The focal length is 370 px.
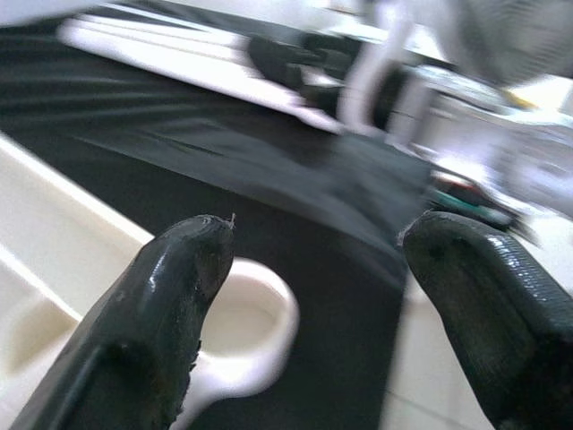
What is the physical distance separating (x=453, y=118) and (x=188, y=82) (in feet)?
1.162

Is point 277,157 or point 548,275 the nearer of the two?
point 548,275

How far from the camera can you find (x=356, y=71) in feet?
0.732

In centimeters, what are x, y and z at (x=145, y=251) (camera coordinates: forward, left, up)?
(7.2, 2.9, -0.8)

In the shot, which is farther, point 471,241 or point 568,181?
point 568,181

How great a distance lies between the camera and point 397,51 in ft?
0.701

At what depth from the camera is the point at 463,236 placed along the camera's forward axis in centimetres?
7.6

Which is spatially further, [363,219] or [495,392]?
[363,219]

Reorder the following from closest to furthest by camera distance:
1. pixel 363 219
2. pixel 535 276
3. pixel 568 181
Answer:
pixel 535 276 → pixel 568 181 → pixel 363 219

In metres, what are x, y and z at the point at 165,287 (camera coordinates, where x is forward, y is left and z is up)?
(0.064, 0.022, -0.013)

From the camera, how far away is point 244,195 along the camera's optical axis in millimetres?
309

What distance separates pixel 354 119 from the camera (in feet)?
0.780

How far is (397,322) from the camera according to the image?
0.229 meters

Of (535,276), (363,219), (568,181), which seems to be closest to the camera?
(535,276)

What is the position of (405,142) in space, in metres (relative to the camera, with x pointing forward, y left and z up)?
(0.228, -0.074, 0.044)

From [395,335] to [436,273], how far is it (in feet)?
0.501

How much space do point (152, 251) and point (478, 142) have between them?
0.658 ft

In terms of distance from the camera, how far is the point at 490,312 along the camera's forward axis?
66 mm

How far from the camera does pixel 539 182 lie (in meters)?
0.199

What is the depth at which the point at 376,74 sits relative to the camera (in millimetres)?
219

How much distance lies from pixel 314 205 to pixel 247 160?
3.46 inches

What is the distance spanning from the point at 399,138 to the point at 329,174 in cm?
11.6

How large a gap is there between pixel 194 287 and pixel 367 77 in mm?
189
